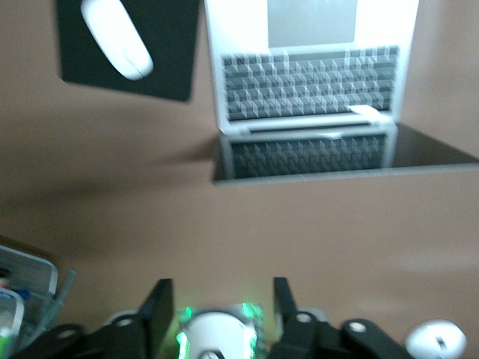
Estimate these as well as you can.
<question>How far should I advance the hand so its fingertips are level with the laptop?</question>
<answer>roughly 30.7 centimetres</answer>
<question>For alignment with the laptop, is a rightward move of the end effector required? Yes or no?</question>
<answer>yes</answer>
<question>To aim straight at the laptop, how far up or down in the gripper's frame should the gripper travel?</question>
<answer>up by 21.0 centimetres</answer>
